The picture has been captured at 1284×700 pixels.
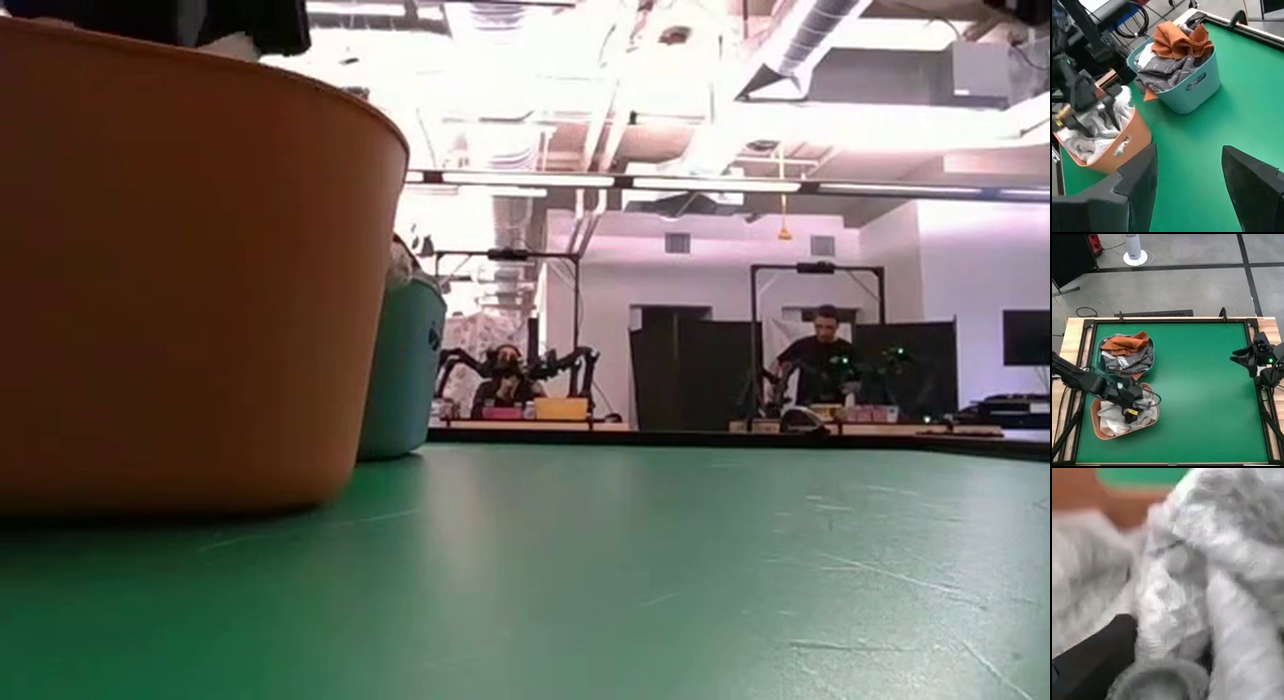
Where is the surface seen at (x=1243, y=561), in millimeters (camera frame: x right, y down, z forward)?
(17, -5, 84)

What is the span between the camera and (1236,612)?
0.269 feet

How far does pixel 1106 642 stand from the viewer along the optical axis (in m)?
0.086

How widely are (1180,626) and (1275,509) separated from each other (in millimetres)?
35

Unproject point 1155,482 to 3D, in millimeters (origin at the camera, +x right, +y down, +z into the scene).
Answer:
(-7, -60, 224)

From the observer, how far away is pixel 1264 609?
0.084 meters

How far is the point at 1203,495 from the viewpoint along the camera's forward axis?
0.087m

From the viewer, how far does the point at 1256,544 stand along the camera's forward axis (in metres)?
0.085

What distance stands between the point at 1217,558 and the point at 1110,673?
0.112 ft

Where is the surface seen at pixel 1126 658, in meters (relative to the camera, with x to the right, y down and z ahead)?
(-0.009, 0.017, 0.089)

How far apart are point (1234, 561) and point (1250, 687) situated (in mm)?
28

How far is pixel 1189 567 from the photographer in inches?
3.61

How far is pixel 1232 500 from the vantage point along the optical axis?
8.6 centimetres

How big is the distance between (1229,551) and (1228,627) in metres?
0.017

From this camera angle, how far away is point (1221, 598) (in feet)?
0.278

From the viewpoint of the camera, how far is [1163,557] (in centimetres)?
9.2
